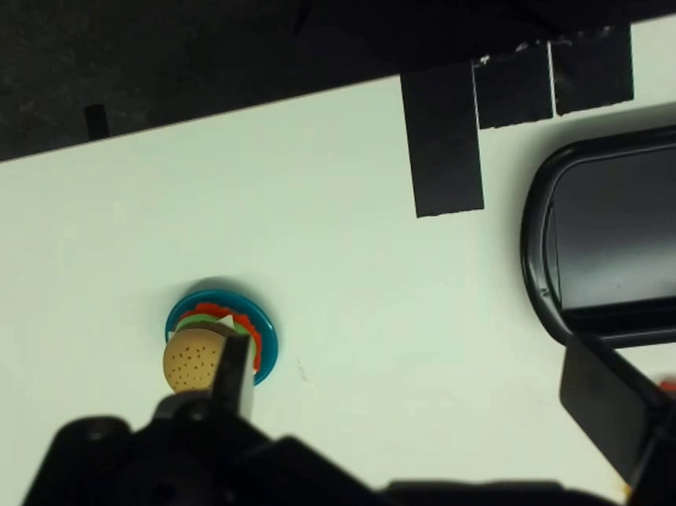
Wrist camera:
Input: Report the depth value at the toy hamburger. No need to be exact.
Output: Roughly 0.44 m.
